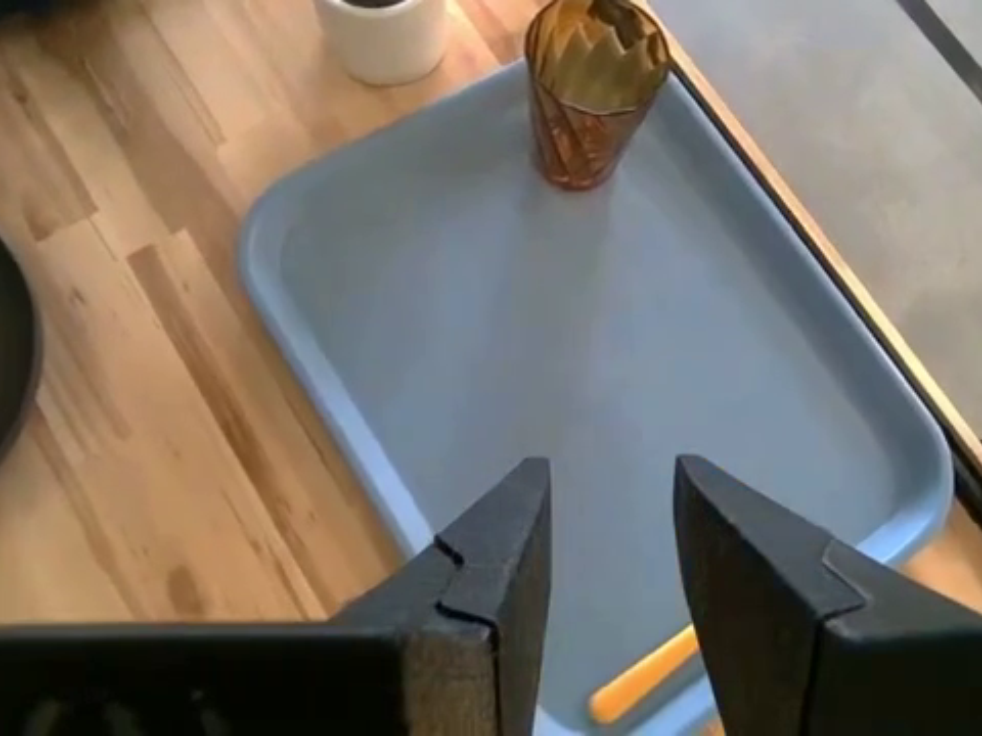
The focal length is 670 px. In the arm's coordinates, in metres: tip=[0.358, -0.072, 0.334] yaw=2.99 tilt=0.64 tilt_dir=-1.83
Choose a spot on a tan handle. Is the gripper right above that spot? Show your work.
Tan handle: at (614, 698)
Going straight down, the gripper lands at: (532, 541)
Error right in the image ≈ 0.052 m
Error up in the image ≈ -0.095 m
Image right, in the arm's axes = (cos(yaw), sin(yaw)) = (cos(2.99), sin(2.99)) = (-0.989, 0.151)
Image up, in the arm's axes = (-sin(yaw), cos(yaw)) = (-0.151, -0.989)
Move = error right · image right + error up · image up = 0.052 · (-0.989, 0.151) + (-0.095) · (-0.151, -0.989) = (-0.037, 0.102) m
Target = tip + move = (0.358, -0.072) + (-0.037, 0.102) = (0.321, 0.030) m
Distance to move = √((-0.037)² + 0.102²) = 0.109 m
Lined up (within 0.02 m)? 0.109 ≥ 0.02, so no
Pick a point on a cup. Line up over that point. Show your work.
Cup: at (596, 41)
Going straight down, the gripper lands at: (532, 541)
Error right in the image ≈ 0.032 m
Error up in the image ≈ 0.296 m
Image right, in the arm's axes = (cos(yaw), sin(yaw)) = (cos(2.99), sin(2.99)) = (-0.989, 0.151)
Image up, in the arm's axes = (-sin(yaw), cos(yaw)) = (-0.151, -0.989)
Move = error right · image right + error up · image up = 0.032 · (-0.989, 0.151) + 0.296 · (-0.151, -0.989) = (-0.076, -0.288) m
Target = tip + move = (0.358, -0.072) + (-0.076, -0.288) = (0.282, -0.360) m
Distance to move = √((-0.076)² + (-0.288)²) = 0.298 m
Already lined up (within 0.02 m)? 0.298 ≥ 0.02, so no
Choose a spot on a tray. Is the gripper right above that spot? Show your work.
Tray: at (610, 328)
Going straight down, the gripper lands at: (532, 541)
Error right in the image ≈ 0.055 m
Error up in the image ≈ 0.150 m
Image right, in the arm's axes = (cos(yaw), sin(yaw)) = (cos(2.99), sin(2.99)) = (-0.989, 0.151)
Image up, in the arm's axes = (-sin(yaw), cos(yaw)) = (-0.151, -0.989)
Move = error right · image right + error up · image up = 0.055 · (-0.989, 0.151) + 0.150 · (-0.151, -0.989) = (-0.077, -0.140) m
Target = tip + move = (0.358, -0.072) + (-0.077, -0.140) = (0.281, -0.212) m
Distance to move = √((-0.077)² + (-0.140)²) = 0.160 m
Lined up (within 0.02 m)? 0.160 ≥ 0.02, so no
